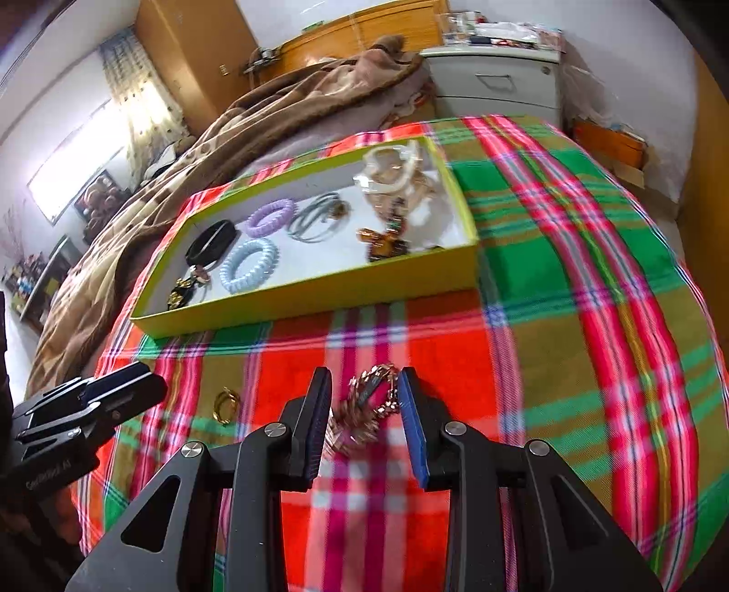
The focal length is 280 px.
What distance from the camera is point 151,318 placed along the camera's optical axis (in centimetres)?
17.7

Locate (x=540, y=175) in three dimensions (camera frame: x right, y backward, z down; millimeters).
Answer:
(150, -184, -110)

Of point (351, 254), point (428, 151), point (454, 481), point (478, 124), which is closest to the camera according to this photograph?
point (454, 481)

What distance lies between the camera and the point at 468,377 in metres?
0.12

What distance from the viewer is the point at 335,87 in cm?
79.3

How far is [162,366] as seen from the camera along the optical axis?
0.603 feet

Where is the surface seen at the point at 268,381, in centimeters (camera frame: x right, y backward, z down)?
(-5.3, -14.9, 4.3)

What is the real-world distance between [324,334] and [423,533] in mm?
116

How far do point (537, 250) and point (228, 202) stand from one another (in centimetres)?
29.0

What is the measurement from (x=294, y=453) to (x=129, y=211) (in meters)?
1.27

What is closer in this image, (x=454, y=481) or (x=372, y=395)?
(x=454, y=481)

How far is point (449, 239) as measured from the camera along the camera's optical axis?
17.1 centimetres

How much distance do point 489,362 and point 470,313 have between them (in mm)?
29

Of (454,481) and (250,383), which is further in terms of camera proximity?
(250,383)

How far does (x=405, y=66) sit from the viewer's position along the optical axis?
1.988 feet

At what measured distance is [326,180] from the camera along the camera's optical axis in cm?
24.6

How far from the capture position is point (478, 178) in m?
0.21

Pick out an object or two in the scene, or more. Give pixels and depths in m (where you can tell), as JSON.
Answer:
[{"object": "plaid cloth", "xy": [570, 273], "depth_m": 0.128}, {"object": "rose-gold chain bracelet", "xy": [365, 405]}]
